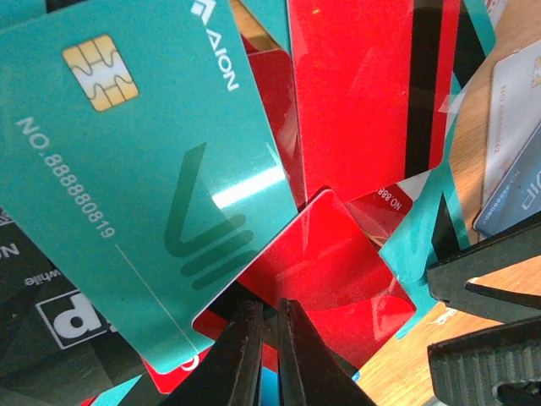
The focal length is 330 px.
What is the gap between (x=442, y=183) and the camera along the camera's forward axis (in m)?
0.121

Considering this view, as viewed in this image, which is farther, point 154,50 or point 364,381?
point 364,381

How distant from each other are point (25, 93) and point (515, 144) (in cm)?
16.3

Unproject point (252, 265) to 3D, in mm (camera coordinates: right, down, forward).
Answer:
(-4, 18, 90)

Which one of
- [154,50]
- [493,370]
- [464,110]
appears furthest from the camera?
[464,110]

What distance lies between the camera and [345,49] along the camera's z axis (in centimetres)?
7.8

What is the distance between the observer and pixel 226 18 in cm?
6.4

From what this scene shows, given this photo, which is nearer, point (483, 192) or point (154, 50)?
point (154, 50)

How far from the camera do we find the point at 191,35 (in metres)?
0.062

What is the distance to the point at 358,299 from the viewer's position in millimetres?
119

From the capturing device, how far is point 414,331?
15.9 cm

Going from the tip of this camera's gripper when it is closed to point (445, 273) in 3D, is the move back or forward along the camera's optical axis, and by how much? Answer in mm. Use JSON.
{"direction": "forward", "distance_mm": 39}

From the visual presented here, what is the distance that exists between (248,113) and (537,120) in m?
0.131

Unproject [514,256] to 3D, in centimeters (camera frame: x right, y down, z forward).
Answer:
(9.3, 2.1, 12.3)

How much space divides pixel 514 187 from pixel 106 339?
0.551 feet

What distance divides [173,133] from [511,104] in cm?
12.6

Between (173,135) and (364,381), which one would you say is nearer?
(173,135)

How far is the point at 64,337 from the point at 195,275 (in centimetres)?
3.2

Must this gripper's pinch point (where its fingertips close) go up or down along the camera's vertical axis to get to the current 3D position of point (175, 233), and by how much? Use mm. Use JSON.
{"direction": "up", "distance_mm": 26}

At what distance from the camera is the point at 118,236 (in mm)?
71

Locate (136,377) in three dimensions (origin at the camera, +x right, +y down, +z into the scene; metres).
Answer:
(-0.036, 0.049, 0.090)

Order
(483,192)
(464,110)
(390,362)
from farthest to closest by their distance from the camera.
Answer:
(390,362), (483,192), (464,110)

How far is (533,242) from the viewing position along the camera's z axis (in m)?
0.120

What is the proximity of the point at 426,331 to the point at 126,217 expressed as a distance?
0.516 ft

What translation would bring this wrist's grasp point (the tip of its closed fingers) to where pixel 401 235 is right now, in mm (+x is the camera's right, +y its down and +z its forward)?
(48, -21, 25)

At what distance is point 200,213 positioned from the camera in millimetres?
77

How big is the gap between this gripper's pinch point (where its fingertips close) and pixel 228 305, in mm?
13
